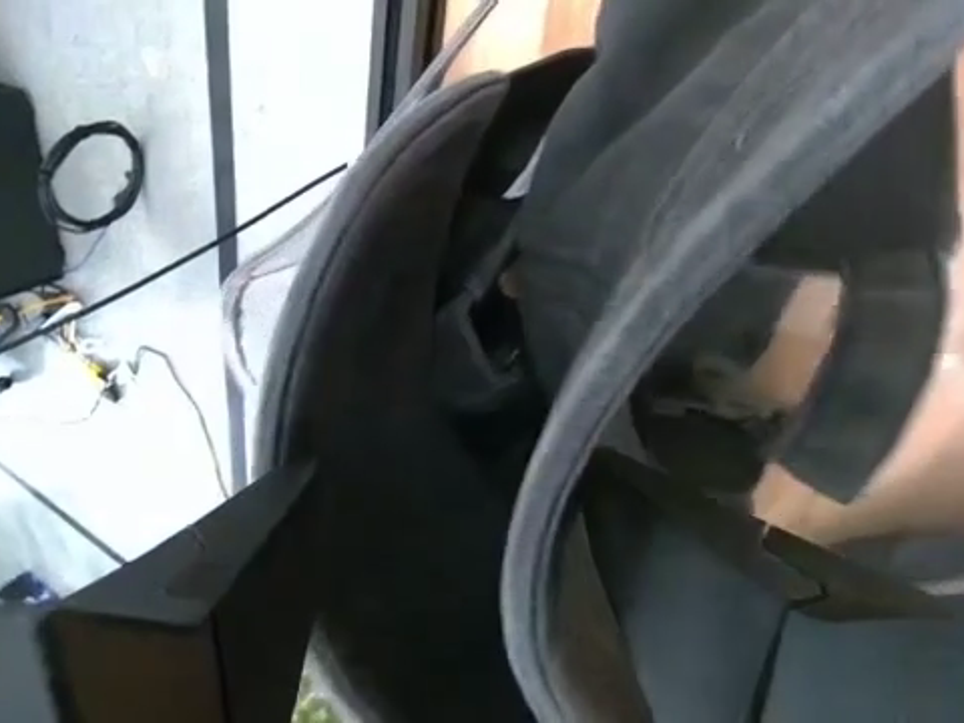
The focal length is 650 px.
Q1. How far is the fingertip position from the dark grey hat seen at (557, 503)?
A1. roughly 2.9 cm

